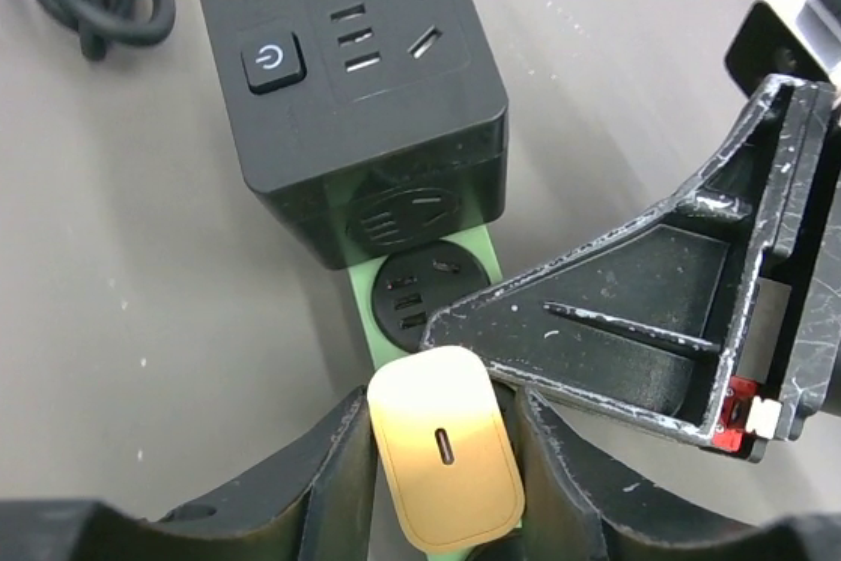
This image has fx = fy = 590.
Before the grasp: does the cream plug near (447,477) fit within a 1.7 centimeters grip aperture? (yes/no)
no
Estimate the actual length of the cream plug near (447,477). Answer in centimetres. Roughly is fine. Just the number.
4
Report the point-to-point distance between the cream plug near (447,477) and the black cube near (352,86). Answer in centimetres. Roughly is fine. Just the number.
9
